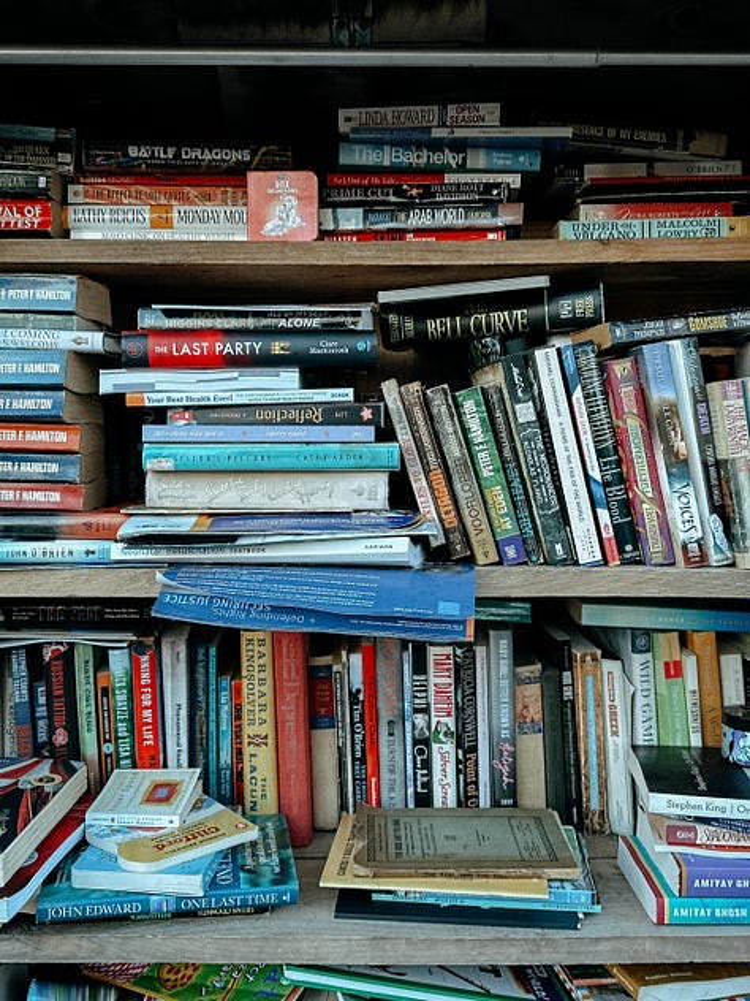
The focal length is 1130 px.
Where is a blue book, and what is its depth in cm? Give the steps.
Pixel: (301, 616)
Endpoints: (155, 604), (469, 632)
Size in the image = √((469 − 155)² + (632 − 604)²) = 315 px
Physical size ≈ 25.7 cm
Distance = focal length × physical size / size in the image = 1130 × 25.7 / 315 = 92.2 cm
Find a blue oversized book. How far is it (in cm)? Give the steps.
Pixel: (223, 894)
Endpoints: (37, 913), (293, 865)
Size in the image = √((293 − 37)² + (913 − 865)²) = 260 px
Physical size ≈ 21.0 cm
Distance = focal length × physical size / size in the image = 1130 × 21.0 / 260 = 91.3 cm
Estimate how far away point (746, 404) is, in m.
0.948
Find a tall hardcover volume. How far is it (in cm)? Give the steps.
Pixel: (671, 453)
Endpoints: (649, 344), (693, 566)
Size in the image = √((693 − 649)² + (566 − 344)²) = 226 px
Physical size ≈ 19.0 cm
Distance = focal length × physical size / size in the image = 1130 × 19.0 / 226 = 95.0 cm
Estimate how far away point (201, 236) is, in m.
0.978
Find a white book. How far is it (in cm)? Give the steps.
Pixel: (567, 455)
Endpoints: (543, 347), (592, 564)
Size in the image = √((592 − 543)² + (564 − 347)²) = 222 px
Physical size ≈ 18.8 cm
Distance = focal length × physical size / size in the image = 1130 × 18.8 / 222 = 95.7 cm
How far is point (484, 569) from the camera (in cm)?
94.7
